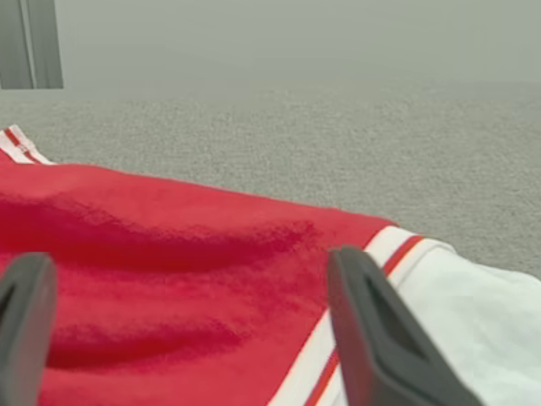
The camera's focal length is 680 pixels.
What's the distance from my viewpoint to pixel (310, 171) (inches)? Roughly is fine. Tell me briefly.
Pixel (310, 171) appears at a camera distance of 15 in.
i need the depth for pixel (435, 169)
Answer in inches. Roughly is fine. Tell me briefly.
The camera sees pixel (435, 169) at a depth of 16 in.
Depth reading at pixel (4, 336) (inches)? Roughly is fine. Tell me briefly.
Measured from the camera, pixel (4, 336) is 3 in away.
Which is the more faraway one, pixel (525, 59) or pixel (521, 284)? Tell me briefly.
Of the pair pixel (525, 59) and pixel (521, 284), the one farther out is pixel (525, 59).
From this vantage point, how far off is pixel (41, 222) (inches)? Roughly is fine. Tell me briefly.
In camera coordinates, pixel (41, 222) has a depth of 9 in.
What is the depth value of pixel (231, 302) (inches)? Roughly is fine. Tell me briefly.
Pixel (231, 302) appears at a camera distance of 10 in.
